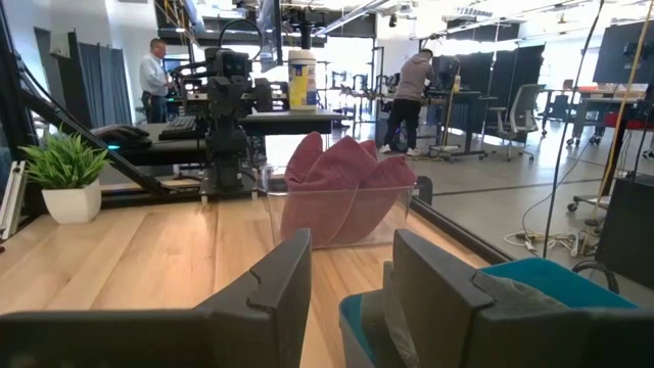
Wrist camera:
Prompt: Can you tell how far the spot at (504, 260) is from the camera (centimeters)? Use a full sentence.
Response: The spot at (504, 260) sits 47 cm from the camera.

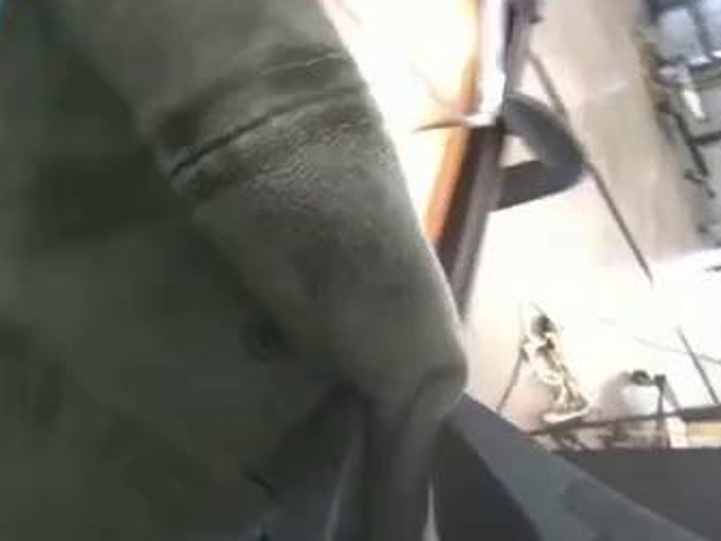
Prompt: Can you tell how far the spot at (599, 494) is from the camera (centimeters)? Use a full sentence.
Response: The spot at (599, 494) sits 7 cm from the camera.

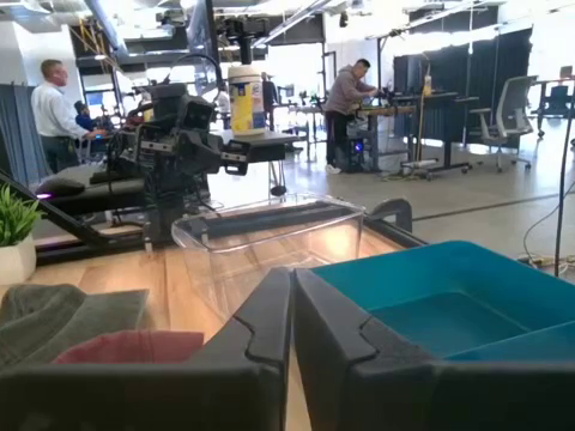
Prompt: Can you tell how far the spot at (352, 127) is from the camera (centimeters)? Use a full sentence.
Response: The spot at (352, 127) sits 451 cm from the camera.

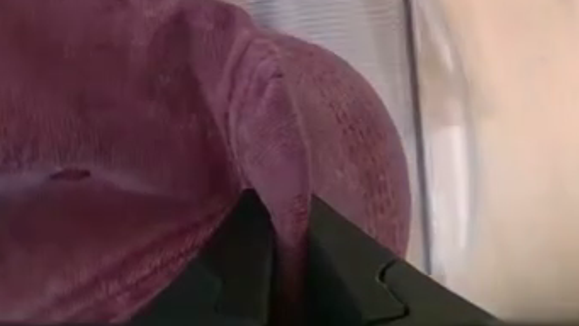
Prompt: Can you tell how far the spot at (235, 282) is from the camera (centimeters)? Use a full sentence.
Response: The spot at (235, 282) sits 7 cm from the camera.

